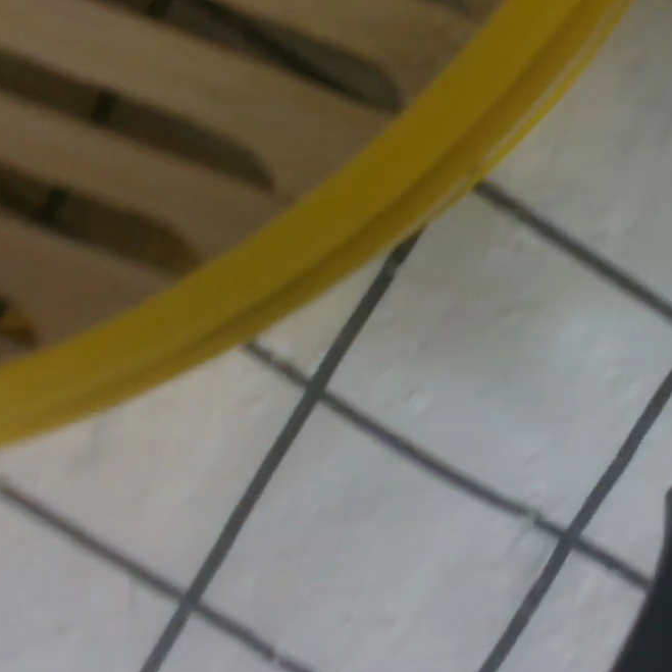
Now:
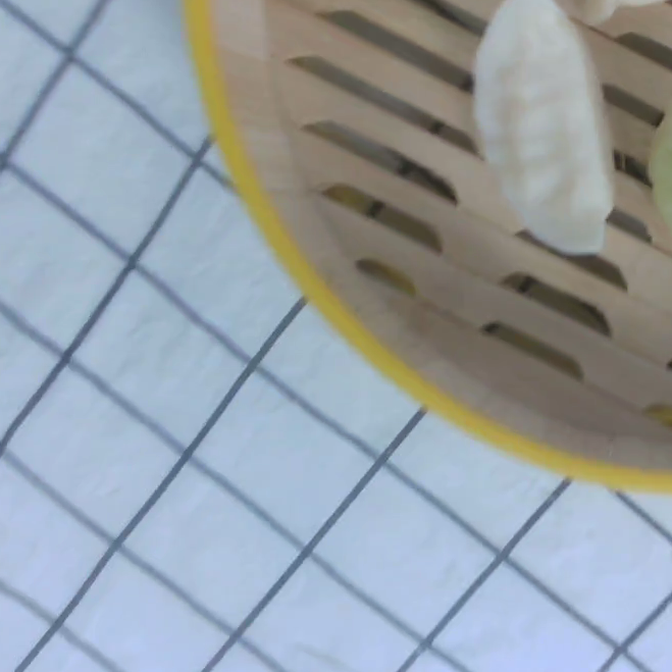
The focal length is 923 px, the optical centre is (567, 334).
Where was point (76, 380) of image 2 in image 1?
out of view
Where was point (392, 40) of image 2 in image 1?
out of view
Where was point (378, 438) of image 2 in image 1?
out of view
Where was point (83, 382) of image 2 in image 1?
out of view
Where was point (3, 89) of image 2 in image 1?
out of view
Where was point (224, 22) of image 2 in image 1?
out of view
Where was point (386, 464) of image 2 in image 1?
out of view
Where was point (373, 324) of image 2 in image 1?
out of view
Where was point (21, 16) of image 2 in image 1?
out of view
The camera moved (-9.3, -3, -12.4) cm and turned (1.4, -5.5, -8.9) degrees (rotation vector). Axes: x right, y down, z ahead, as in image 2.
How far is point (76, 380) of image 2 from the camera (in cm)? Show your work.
In image 1: out of view, so can't triangulate
Depth ≈ 29.9 cm
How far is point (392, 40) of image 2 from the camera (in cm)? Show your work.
In image 1: out of view, so can't triangulate
Depth ≈ 24.4 cm
